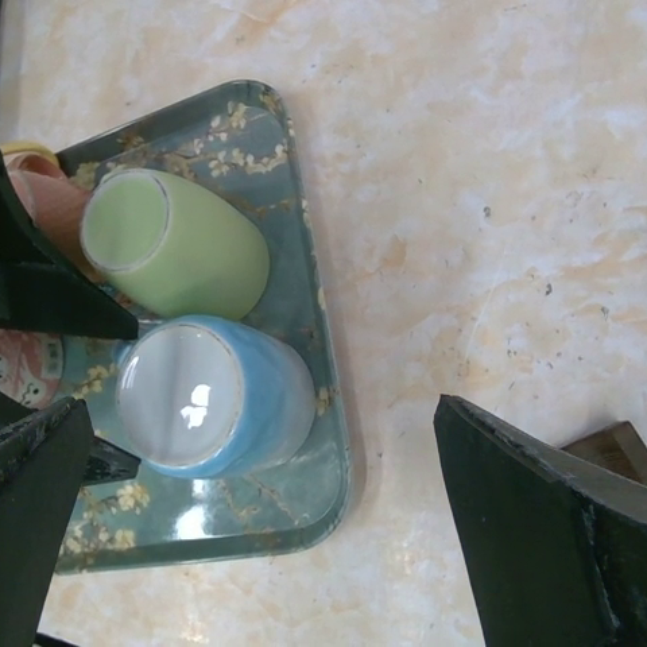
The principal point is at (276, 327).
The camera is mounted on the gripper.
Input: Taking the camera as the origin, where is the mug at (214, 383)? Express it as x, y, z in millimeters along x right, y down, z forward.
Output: (-30, 27, 280)
